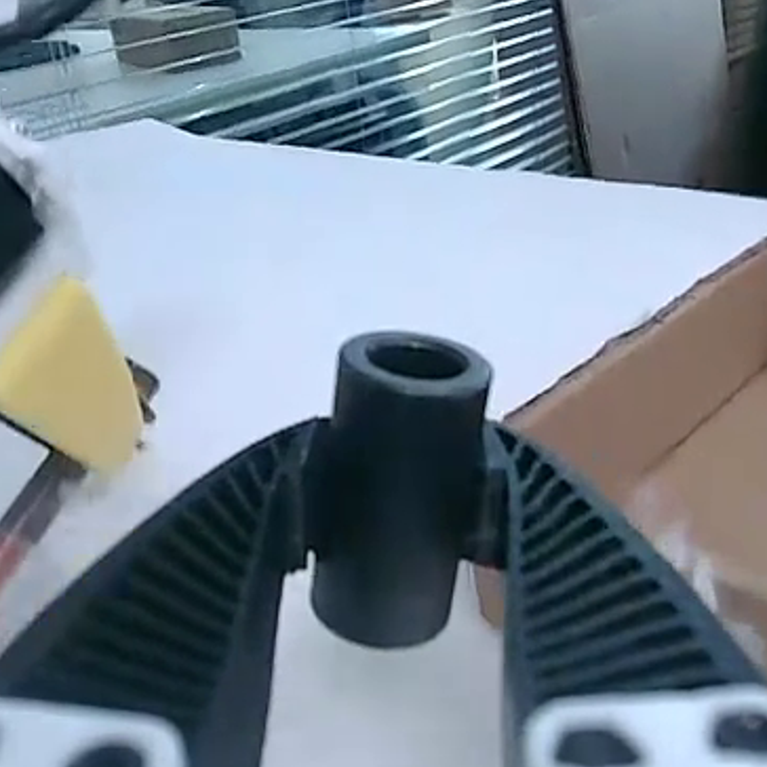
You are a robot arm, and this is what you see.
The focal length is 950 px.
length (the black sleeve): 1.5 in
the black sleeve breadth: 1.0 in
